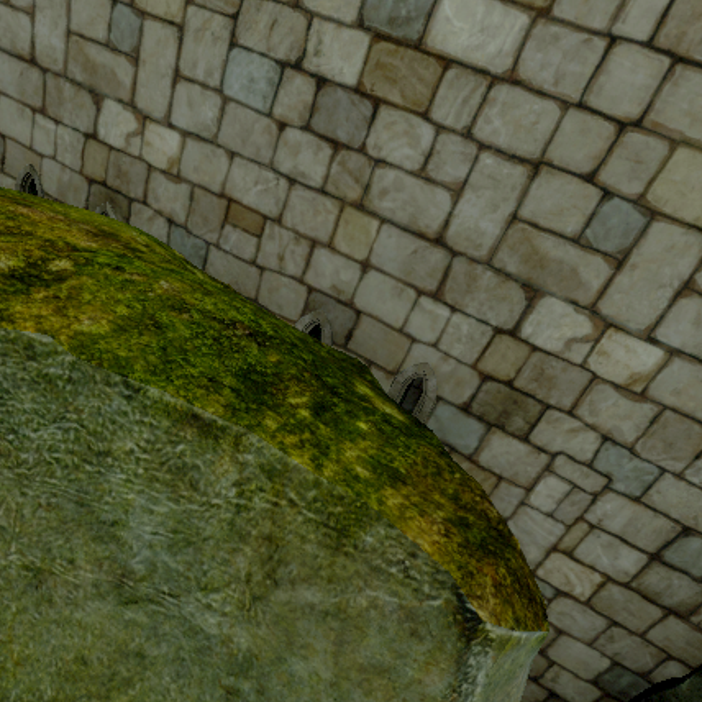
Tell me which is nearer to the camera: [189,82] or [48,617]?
[48,617]

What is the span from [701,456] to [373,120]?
3.19 meters

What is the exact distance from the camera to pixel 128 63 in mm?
4259

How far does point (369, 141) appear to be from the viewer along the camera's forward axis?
3.82m

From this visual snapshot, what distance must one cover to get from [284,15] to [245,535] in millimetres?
3600

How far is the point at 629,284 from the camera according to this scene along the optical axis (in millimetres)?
3556

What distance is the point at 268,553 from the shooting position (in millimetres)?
1574

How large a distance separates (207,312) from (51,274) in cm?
60

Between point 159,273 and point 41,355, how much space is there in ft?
2.37

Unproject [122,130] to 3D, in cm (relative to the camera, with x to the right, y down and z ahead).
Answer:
(-197, -187, 447)

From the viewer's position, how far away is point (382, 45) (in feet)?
11.8

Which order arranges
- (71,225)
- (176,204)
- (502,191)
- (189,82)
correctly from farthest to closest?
(176,204) > (189,82) > (502,191) > (71,225)

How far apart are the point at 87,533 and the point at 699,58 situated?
378 cm

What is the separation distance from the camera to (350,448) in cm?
177

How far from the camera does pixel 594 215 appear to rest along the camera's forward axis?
351 centimetres

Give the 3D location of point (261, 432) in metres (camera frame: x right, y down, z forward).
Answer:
(-0.30, 0.27, 1.67)

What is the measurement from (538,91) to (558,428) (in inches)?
88.9

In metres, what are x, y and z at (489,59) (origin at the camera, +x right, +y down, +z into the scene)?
(0.83, -1.77, 3.44)

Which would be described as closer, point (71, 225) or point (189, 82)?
point (71, 225)

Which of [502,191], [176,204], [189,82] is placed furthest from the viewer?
[176,204]

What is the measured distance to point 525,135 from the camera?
3.49 metres

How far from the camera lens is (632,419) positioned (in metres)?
3.80

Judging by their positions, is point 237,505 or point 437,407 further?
point 437,407
